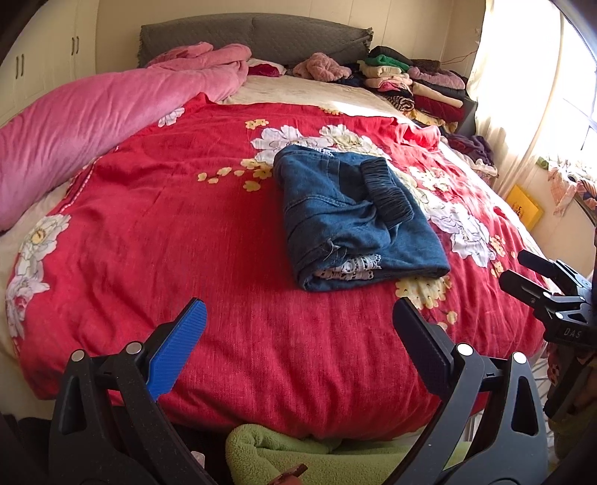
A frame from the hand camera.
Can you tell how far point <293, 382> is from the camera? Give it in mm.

approximately 145 millimeters

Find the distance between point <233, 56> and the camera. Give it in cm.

approximately 111 centimeters

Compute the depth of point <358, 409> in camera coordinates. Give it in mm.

approximately 141 millimeters

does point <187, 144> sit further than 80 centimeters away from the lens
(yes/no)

no

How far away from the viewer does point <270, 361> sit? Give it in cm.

approximately 15 centimeters

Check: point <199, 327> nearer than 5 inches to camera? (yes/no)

yes

